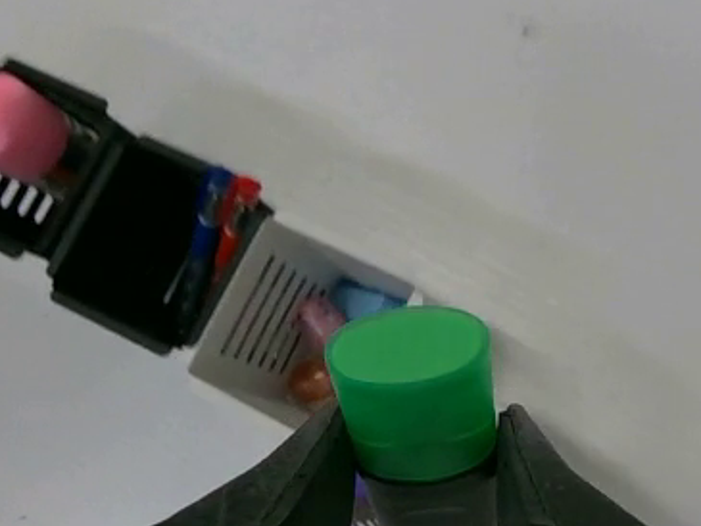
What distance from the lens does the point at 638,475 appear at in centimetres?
35.0

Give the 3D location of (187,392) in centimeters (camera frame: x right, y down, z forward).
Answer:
(-9.1, 7.4, 44.0)

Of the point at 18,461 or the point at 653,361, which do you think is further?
the point at 18,461

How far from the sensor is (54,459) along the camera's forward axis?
0.455 meters

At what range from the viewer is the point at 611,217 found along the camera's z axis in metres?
0.388

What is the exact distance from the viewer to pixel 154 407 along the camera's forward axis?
0.444 meters

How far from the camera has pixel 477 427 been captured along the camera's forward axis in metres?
0.122

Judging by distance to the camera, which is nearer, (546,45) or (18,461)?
(546,45)

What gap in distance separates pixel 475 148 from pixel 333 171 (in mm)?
84

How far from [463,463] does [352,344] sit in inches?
1.09

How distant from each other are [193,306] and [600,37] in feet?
0.874

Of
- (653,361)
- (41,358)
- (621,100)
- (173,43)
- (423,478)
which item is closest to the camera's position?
(423,478)

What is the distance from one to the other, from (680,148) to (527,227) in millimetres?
91

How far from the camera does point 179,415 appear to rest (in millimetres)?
438

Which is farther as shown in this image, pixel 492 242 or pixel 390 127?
pixel 390 127

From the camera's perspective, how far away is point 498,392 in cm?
38.3

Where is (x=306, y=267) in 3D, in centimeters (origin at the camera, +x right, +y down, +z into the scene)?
(-2.0, 0.3, 36.9)

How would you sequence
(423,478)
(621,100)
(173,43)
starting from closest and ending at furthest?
(423,478), (621,100), (173,43)

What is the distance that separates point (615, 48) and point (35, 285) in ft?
1.223

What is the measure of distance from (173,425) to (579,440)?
8.89 inches

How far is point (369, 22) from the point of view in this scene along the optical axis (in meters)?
0.467

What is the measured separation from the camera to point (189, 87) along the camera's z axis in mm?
495

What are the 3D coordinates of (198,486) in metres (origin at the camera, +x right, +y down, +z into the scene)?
(-0.083, 0.124, 0.423)
